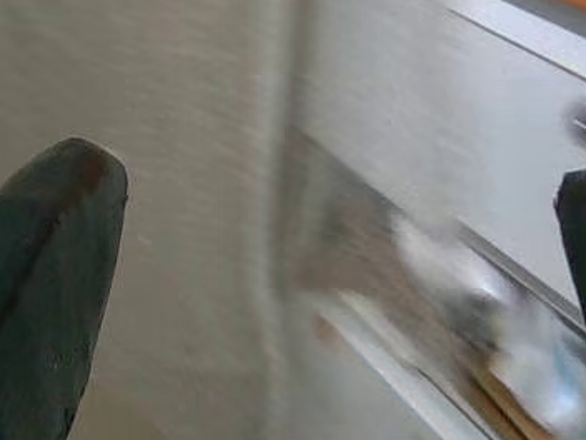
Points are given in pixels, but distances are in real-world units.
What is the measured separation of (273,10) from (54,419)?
341mm

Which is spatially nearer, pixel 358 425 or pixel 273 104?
pixel 273 104

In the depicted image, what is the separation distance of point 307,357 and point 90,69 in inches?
13.67

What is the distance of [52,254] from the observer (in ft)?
0.233

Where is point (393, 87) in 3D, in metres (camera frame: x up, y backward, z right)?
(0.081, -0.404, 0.061)

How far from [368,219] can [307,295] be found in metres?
0.110

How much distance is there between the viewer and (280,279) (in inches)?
21.81

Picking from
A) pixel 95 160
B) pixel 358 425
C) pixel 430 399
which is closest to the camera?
pixel 95 160

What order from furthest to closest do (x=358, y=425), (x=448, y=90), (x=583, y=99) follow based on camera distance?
(x=358, y=425), (x=448, y=90), (x=583, y=99)

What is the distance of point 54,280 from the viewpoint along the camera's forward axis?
2.85 inches

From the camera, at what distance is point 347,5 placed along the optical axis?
400 millimetres

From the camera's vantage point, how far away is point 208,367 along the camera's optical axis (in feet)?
1.889

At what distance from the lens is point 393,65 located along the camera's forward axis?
0.395 metres

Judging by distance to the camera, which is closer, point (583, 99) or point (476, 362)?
point (583, 99)

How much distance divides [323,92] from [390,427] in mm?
272

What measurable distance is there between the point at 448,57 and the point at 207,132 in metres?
0.153

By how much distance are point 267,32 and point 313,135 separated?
3.75 inches

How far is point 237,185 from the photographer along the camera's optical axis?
461mm

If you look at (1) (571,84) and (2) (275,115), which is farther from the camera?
(2) (275,115)

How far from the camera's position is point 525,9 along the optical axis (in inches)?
12.25

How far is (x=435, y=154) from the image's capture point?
40.1cm

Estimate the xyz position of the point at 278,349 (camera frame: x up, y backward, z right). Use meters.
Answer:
(-0.114, -0.620, -0.013)

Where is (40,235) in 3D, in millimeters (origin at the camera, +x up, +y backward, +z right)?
(-2, -69, -26)
